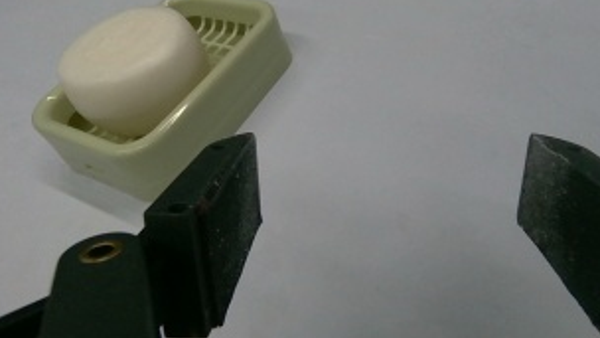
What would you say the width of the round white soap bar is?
approx. 0.064 metres

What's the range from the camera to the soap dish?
approx. 0.185 metres

